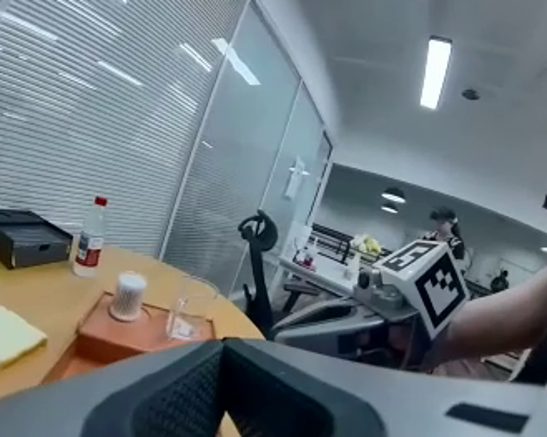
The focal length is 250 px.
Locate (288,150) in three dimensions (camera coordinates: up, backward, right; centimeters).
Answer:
(70.0, -255.6, 16.6)

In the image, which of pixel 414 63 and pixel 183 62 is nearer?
pixel 183 62

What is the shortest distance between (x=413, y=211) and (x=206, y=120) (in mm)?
3963

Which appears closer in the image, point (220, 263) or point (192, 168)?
point (192, 168)

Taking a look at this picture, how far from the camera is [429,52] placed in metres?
1.904

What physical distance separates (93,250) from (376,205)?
438.5 centimetres

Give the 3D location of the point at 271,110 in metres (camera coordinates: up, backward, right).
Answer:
(0.913, -2.031, 0.008)

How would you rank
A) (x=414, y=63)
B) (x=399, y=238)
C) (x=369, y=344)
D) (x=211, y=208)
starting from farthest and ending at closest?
(x=399, y=238)
(x=414, y=63)
(x=211, y=208)
(x=369, y=344)

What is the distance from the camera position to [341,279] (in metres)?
1.812

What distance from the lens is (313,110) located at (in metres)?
2.884

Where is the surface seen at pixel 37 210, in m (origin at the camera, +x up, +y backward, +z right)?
(0.027, -0.699, -0.901)

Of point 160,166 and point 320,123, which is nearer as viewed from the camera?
point 160,166

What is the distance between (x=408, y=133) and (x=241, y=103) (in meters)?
3.138

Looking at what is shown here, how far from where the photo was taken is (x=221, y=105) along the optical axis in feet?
4.820

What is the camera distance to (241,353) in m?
0.096

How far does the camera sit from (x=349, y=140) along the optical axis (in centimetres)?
397.9

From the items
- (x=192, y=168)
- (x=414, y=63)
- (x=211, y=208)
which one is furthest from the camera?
(x=414, y=63)

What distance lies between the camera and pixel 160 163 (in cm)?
119.4

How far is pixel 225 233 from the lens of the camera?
6.464 ft

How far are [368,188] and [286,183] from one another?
2.133 m

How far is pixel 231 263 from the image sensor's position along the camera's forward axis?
2221mm

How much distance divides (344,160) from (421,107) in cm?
141.9

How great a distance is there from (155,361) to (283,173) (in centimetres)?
260.3
